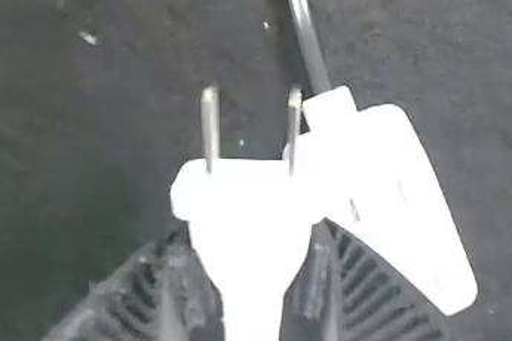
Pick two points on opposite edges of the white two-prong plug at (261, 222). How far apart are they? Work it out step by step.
Real size: about 2.5 cm
Opposite edges: (191, 238), (324, 208)
Size in pixels = sqrt((324 - 191)^2 + (238 - 208)^2) = 136 px
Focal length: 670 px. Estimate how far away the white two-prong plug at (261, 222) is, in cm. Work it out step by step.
Depth = focal length * real size / size in pixels = 670 * 2.5 / 136 = 12.3 cm
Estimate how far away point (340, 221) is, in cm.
14.4
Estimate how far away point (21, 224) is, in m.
0.144
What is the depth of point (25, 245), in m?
0.144
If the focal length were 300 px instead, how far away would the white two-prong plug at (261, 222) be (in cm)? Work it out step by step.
Depth = focal length * real size / size in pixels = 300 * 2.5 / 136 = 5.5 cm
